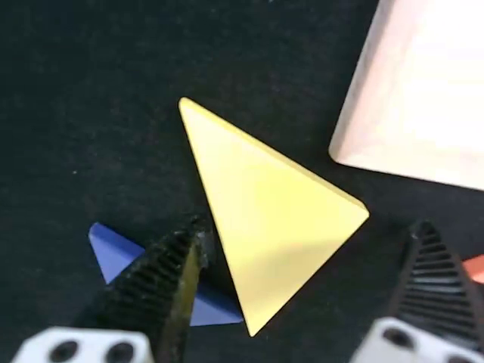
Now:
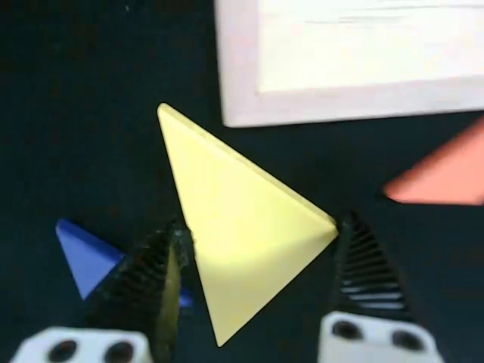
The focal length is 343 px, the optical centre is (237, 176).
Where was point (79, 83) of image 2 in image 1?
[183, 68]
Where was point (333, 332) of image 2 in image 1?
on the gripper
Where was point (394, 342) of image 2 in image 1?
on the gripper
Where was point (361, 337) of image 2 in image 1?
on the gripper
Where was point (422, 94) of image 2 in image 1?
out of view
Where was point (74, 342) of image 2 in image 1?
on the gripper
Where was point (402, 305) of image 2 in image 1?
on the gripper
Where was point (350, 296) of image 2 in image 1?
on the gripper
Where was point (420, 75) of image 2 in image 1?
out of view
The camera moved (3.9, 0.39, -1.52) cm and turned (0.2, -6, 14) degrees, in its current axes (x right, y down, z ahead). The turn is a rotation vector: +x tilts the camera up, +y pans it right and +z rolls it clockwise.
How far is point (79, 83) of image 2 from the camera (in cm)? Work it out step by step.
In image 1: (183, 68)
Lens distortion: small
Corrected for the turn = (183, 68) rotated by (-0.2, 6, -14) degrees = (195, 83)
Parallax in x = 195 − 79 = 116 px
Pixels from centre = 195 − 237 = -42 px
Depth = (focal length × move right − pixels from centre × move ahead) / parallax = (343 × 3.9 − (-42) × (-1.52)) / 116 = (1337.7 − 63.84) / 116 = 1273.86 / 116 = 11.0 cm
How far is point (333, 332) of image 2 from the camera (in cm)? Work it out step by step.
In image 1: it moves with the camera, so can't triangulate
Depth by eye ≈ 7.4 cm
